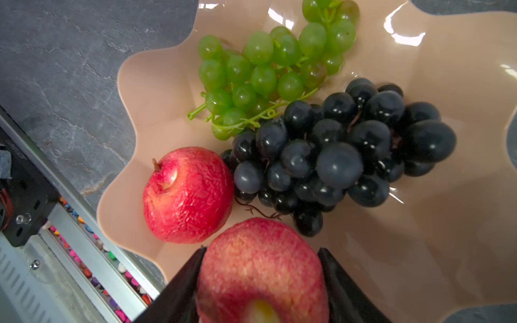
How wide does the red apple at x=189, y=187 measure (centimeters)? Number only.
5
